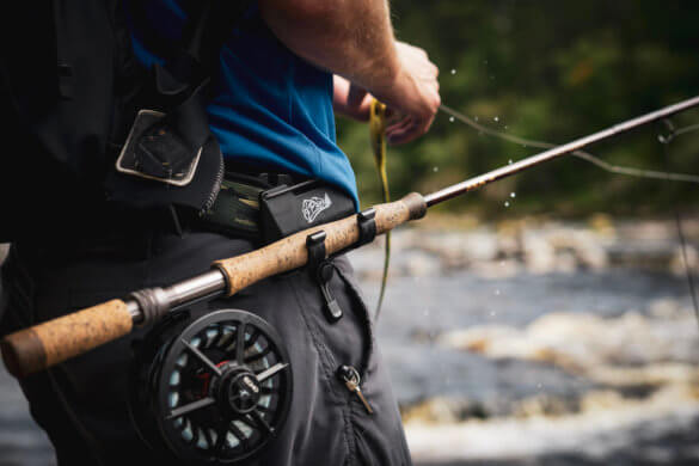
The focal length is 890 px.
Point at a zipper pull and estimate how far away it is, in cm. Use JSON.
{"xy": [354, 384], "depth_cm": 106.2}
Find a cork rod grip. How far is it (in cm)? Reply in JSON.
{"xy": [296, 243], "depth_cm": 104.4}
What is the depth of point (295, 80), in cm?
106.9
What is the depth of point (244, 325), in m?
0.996
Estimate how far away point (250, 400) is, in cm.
97.8
